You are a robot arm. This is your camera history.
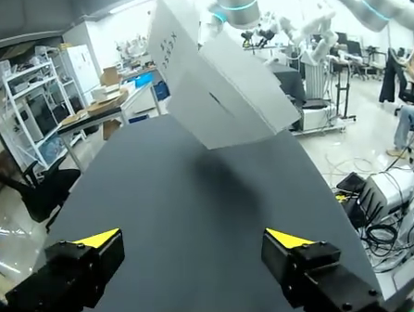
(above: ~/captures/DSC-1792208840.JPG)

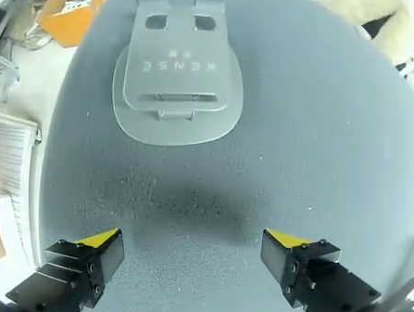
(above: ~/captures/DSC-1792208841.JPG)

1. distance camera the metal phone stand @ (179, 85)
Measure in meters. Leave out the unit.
0.10
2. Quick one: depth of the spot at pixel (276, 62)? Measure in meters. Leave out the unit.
0.13
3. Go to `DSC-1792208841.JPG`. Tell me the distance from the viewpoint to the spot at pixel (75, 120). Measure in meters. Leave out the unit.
0.11
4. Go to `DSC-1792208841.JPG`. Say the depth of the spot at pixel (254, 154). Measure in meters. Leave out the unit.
0.13
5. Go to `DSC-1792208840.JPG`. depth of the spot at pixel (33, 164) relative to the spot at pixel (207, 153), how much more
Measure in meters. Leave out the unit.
0.72
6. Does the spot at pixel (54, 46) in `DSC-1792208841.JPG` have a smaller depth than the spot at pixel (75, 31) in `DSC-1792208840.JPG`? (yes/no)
yes
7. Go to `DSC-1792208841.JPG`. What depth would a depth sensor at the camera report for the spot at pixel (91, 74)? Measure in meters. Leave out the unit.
0.11
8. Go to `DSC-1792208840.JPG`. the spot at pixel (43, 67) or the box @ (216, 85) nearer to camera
box @ (216, 85)
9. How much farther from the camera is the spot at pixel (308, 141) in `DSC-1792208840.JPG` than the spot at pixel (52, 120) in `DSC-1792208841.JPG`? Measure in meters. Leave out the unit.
1.63
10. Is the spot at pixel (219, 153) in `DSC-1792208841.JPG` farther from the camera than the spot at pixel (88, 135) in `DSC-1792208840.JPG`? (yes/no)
no
